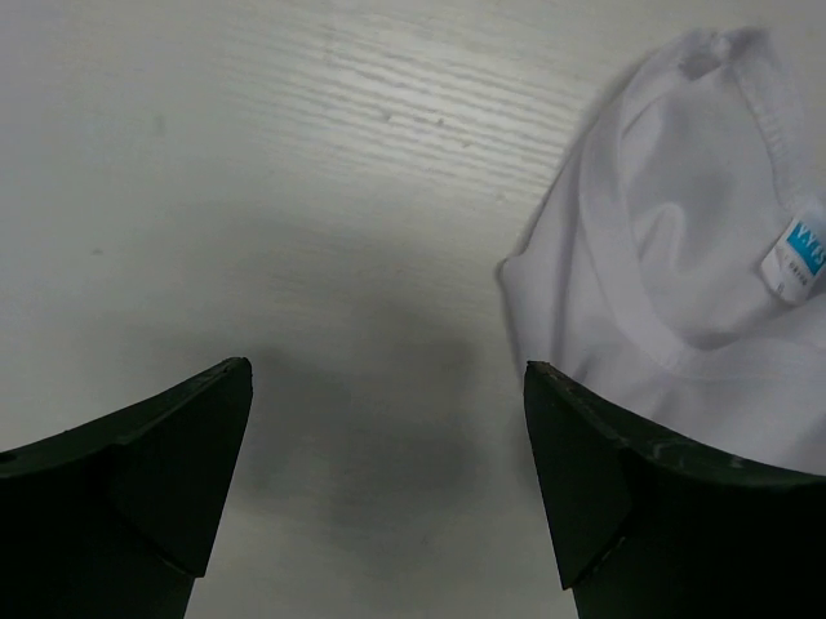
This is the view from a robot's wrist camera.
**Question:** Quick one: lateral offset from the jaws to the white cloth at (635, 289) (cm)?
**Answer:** Just about 9.3 cm to the right.

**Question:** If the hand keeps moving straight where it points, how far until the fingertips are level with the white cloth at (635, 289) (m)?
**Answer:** Still 0.048 m.

